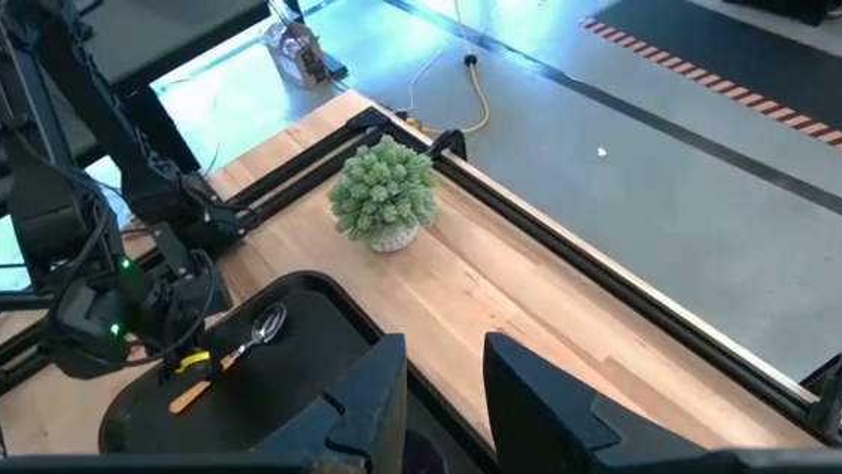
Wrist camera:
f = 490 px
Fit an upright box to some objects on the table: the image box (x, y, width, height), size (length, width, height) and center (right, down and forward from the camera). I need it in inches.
- green potted plant: [329, 136, 108, 116], [5.6, 3.9, 5.4], [-1.9, -1.6, 26.7] in

